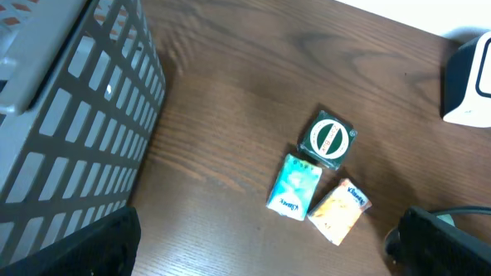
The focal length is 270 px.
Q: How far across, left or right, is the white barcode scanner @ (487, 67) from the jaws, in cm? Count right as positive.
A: 30.6
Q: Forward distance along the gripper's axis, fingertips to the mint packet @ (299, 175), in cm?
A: 22.0
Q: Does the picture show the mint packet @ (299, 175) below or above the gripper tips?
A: Above.
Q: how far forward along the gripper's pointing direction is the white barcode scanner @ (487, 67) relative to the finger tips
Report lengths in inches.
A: 11.8
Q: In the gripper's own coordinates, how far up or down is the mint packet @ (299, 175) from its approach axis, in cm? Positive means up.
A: -14.1
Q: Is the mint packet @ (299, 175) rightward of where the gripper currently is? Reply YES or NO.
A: YES.
